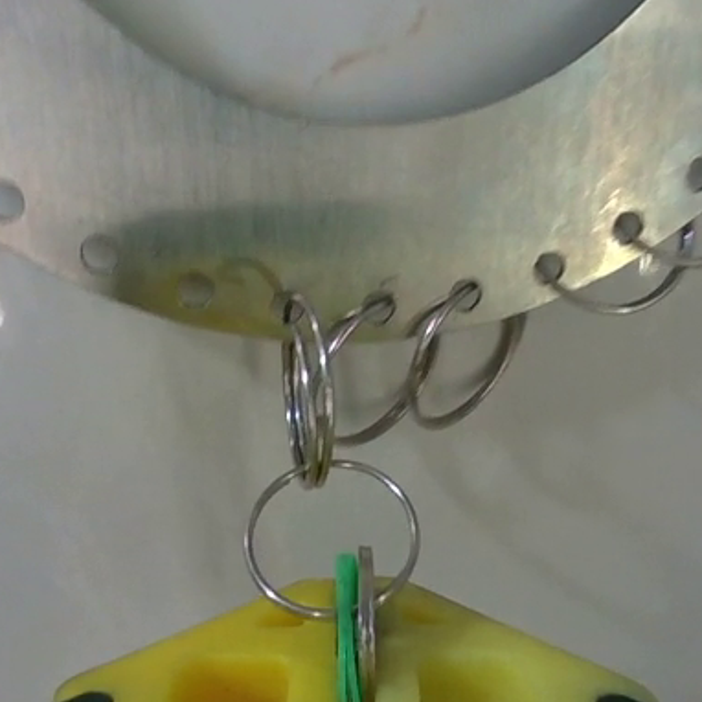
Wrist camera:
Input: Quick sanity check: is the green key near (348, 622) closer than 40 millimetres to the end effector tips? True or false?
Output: true
